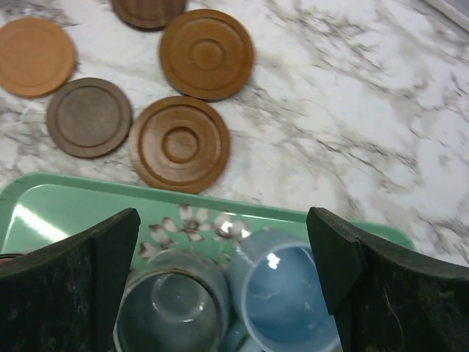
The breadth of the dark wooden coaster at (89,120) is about 8.8 centimetres.
